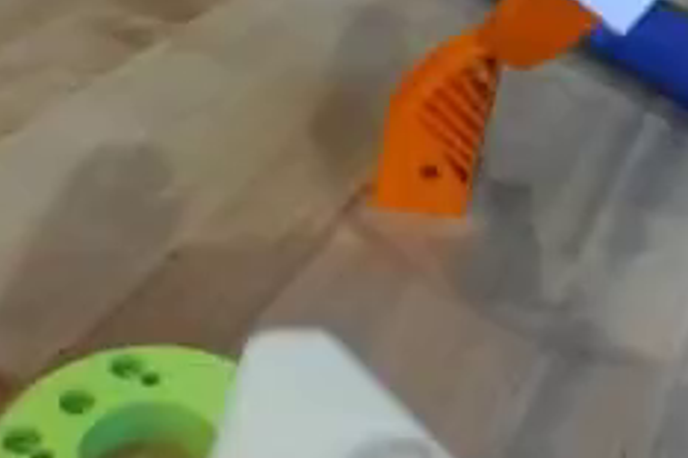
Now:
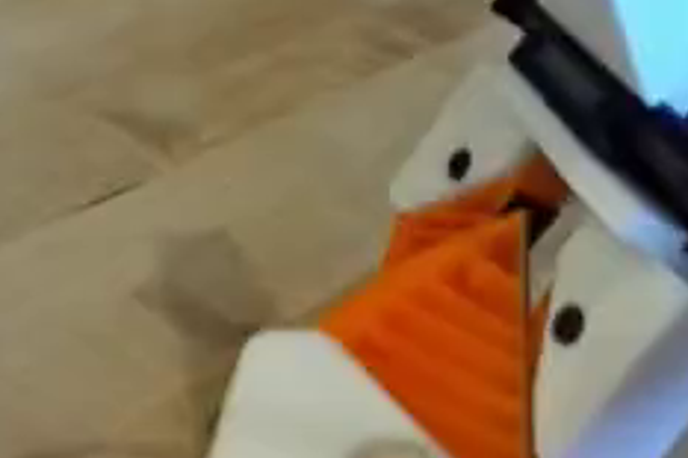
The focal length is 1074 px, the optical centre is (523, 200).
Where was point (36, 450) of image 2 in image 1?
out of view
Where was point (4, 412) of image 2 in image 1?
out of view
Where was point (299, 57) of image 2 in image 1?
[22, 64]
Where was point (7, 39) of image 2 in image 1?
out of view
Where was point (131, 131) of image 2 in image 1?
out of view
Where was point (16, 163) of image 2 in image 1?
out of view
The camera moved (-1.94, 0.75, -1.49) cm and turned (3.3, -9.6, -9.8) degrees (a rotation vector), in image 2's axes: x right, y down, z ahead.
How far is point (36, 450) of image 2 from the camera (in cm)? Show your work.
Match in image 1: out of view, so can't triangulate
Depth by eye ~ 31.6 cm
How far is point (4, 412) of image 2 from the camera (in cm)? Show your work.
Match in image 1: out of view, so can't triangulate
Depth by eye ~ 32.3 cm
